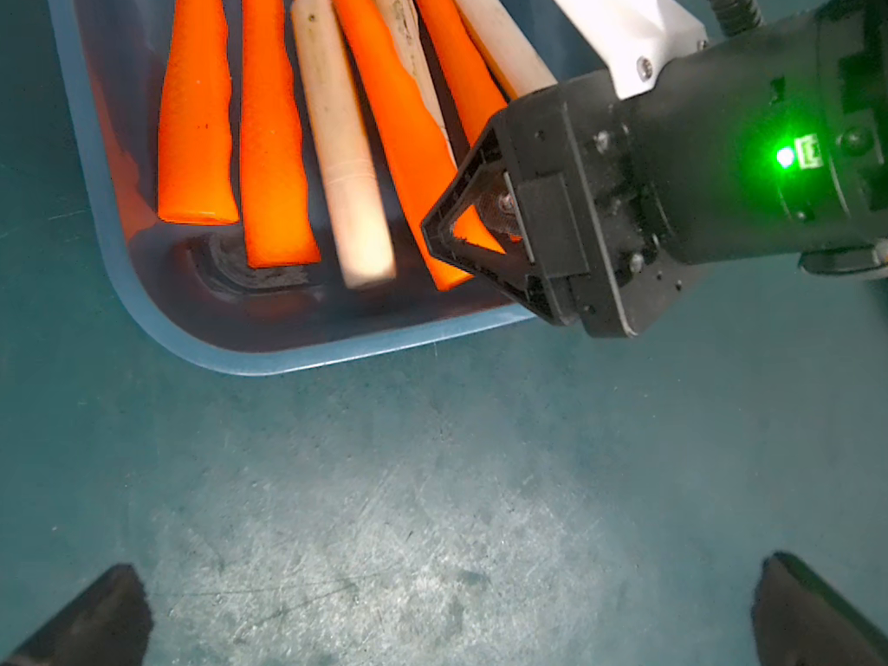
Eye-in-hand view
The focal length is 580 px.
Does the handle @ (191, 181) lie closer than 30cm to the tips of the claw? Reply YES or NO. YES
